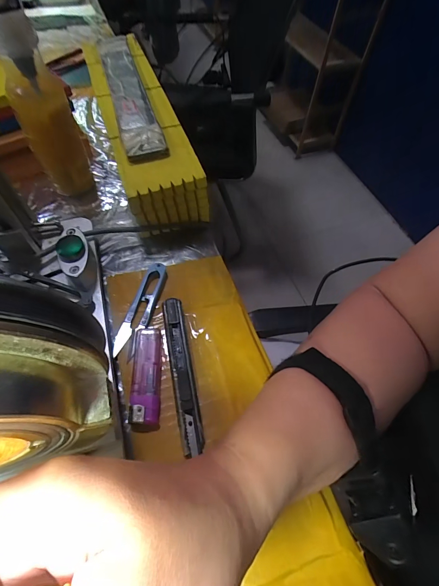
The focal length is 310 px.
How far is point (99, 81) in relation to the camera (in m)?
0.426

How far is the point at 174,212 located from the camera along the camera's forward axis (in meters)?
0.342

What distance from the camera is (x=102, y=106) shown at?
39.8 centimetres

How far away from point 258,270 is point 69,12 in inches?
41.28

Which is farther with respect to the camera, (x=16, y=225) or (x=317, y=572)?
(x=16, y=225)

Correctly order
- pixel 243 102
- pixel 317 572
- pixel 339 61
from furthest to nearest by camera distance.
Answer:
pixel 339 61
pixel 243 102
pixel 317 572

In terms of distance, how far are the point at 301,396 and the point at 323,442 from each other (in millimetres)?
27

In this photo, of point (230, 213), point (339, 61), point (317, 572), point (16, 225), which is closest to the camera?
point (317, 572)

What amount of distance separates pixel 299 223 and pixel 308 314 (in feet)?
3.359

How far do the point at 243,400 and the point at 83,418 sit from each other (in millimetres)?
158

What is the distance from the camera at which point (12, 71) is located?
29.0 centimetres

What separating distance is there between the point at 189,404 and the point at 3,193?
235 millimetres

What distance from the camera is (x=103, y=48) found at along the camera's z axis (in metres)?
0.479

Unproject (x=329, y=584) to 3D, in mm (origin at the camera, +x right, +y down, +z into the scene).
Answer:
(71, 188, 203)

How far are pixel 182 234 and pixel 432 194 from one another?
1.517m

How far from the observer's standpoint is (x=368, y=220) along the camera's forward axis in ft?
4.812

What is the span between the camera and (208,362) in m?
0.277

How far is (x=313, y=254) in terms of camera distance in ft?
4.902

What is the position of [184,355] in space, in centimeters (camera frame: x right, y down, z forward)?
(-3.0, 5.4, 27.1)

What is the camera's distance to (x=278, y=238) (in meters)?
1.429

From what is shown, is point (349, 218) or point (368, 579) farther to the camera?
point (349, 218)

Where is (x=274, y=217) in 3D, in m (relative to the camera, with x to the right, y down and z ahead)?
(0.244, -0.334, 1.392)

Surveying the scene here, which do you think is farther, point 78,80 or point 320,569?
point 78,80
